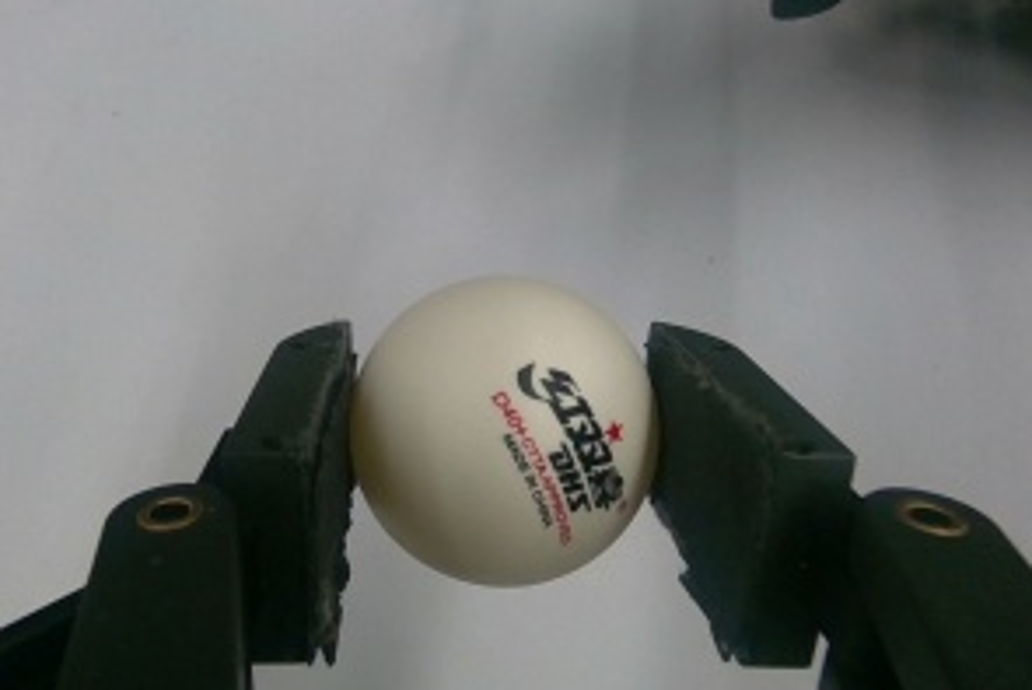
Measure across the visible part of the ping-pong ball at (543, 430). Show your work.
Physical size: about 3.2 cm
Opposite edges: (351, 430), (655, 430)
Size in pixels = 655 - 351 = 304 px
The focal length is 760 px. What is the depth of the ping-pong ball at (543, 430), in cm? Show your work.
Depth = focal length * physical size / size in pixels = 760 * 3.2 / 304 = 8.0 cm
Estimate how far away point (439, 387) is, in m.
0.076
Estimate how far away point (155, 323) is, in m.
0.284
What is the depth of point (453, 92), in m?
0.315
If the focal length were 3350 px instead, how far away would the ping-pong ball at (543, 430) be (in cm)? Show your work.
Depth = focal length * physical size / size in pixels = 3350 * 3.2 / 304 = 35.3 cm
